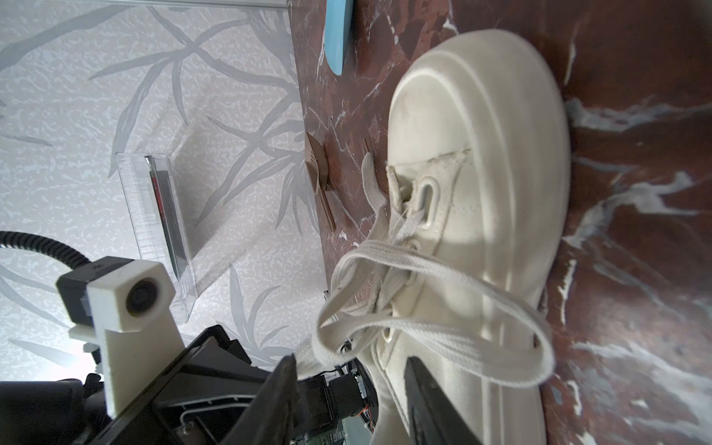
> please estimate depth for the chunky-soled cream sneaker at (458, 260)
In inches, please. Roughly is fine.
5in
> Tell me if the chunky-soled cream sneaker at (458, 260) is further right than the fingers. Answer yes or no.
Yes
